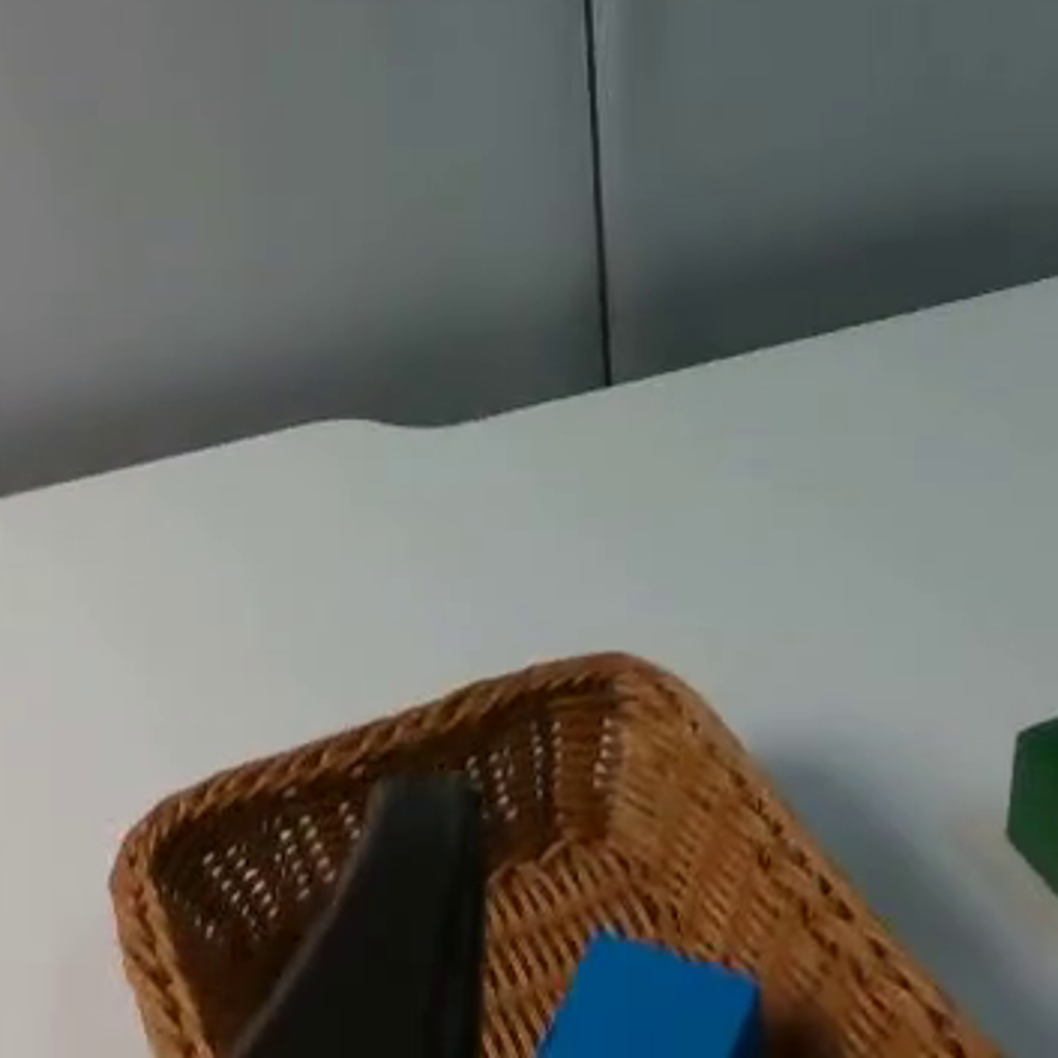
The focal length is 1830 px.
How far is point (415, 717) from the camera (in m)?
0.604
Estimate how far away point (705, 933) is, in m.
0.584
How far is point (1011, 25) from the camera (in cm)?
91.5
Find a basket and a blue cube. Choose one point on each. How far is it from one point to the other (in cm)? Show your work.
Basket: pixel (636, 825), depth ≈ 61.7 cm
Blue cube: pixel (645, 999), depth ≈ 50.5 cm
Difference in the image plane ≈ 2.2 cm
Depth difference = 61.7 - 50.5 = 11.2 cm
Straight-line distance = √(difference in the image plane² + depth difference²) = √(2.2² + 11.2²) = 11.4 cm
